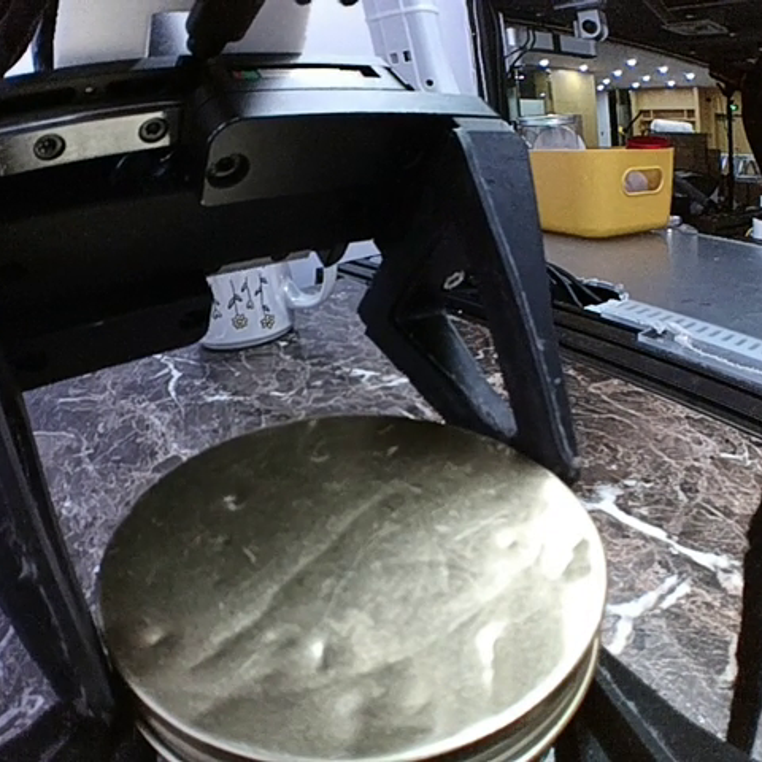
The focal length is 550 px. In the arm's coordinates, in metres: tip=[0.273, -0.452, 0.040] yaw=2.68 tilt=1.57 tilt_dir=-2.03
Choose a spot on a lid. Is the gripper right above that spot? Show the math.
Lid: at (335, 588)
Going straight down, the gripper lands at: (356, 672)
Gap right in the image ~ -0.001 m
Gap up in the image ~ -0.007 m (measured parallel to the ground, though from here the point appears above the landing spot)
Image right, in the arm's axes = (cos(yaw), sin(yaw)) = (cos(2.68), sin(2.68)) = (-0.895, 0.445)
Image up, in the arm's axes = (-sin(yaw), cos(yaw)) = (-0.445, -0.895)
Move = gap right * image right + gap up * image up = -0.001 * (-0.895, 0.445) + (-0.007) * (-0.445, -0.895) = (0.004, 0.006) m
Target = tip + move = (0.273, -0.452) + (0.004, 0.006) = (0.277, -0.446) m
Length of the move = sqrt(0.004**2 + 0.006**2) = 0.007 m
Lined up (within 0.02 m)? 0.007 < 0.02, so yes
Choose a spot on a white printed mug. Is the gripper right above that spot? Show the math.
White printed mug: at (254, 302)
Going straight down, the gripper lands at: (356, 672)
Gap right in the image ~ -0.071 m
Gap up in the image ~ 0.328 m
Image right, in the arm's axes = (cos(yaw), sin(yaw)) = (cos(2.68), sin(2.68)) = (-0.895, 0.445)
Image up, in the arm's axes = (-sin(yaw), cos(yaw)) = (-0.445, -0.895)
Move = gap right * image right + gap up * image up = -0.071 * (-0.895, 0.445) + 0.328 * (-0.445, -0.895) = (-0.082, -0.325) m
Target = tip + move = (0.273, -0.452) + (-0.082, -0.325) = (0.191, -0.777) m
Length of the move = sqrt((-0.082)**2 + (-0.325)**2) = 0.335 m
Lined up (within 0.02 m)? 0.335 >= 0.02, so no
